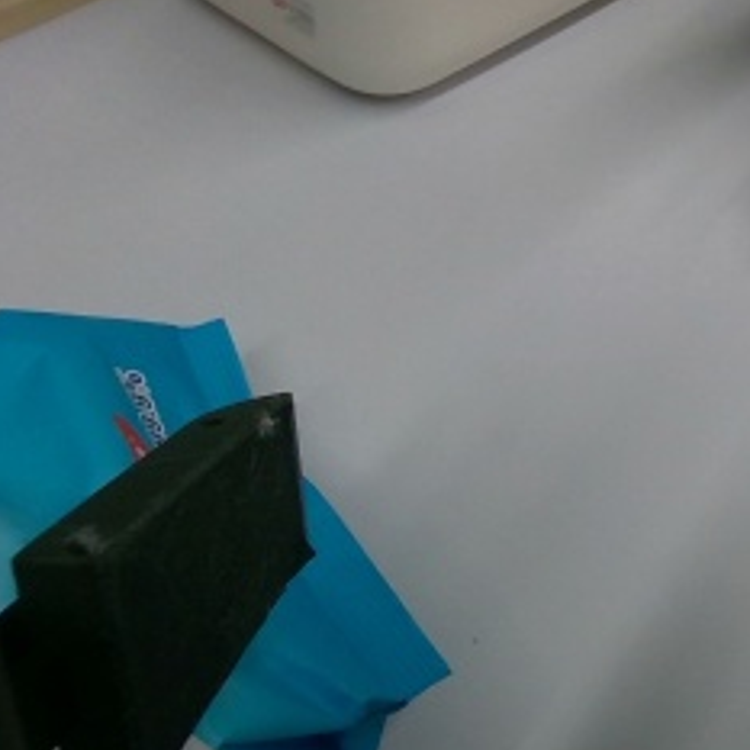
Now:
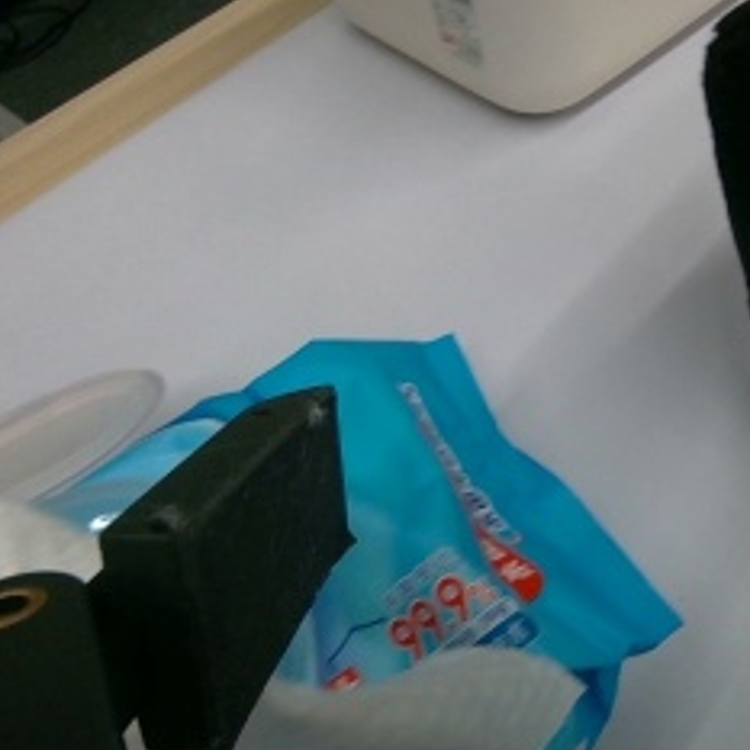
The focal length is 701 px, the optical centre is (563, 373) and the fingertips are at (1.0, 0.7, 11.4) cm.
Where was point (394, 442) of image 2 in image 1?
[75, 438]
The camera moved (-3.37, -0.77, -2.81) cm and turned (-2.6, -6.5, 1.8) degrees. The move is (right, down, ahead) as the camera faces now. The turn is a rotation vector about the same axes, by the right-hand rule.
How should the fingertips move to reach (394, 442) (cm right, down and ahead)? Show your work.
Match in image 1: (75, 438)
Lens distortion: small
With the camera's turn undone = (75, 438) rotated by (2.6, 6.5, -1.8) degrees = (188, 416)
Disparity in x = 188 - 394 = -206 px
Pixels from centre = 188 - 563 = -375 px
Depth = (focal length * move right - pixels from centre * move ahead) / disparity = (701 * (-3.37) - (-375) * (-2.81)) / (-206) = (-2362.37 - 1053.75) / (-206) = -3416.12 / (-206) = 16.6 cm
Right of the camera = (x - centre x) * depth / focal length = (394 - 563) * 16.6 / 701 = -4.0 cm
Down from the camera = (y - centre y) * depth / focal length = (442 - 373) * 16.6 / 701 = 1.6 cm
From the fingertips = (right, down, depth) - fingertips = (-4.0, 1.6, 16.6) - (1.0, 0.7, 11.4) = (-5.0, 0.9, 5.2) cm
Is that point where the fingertips would close? no
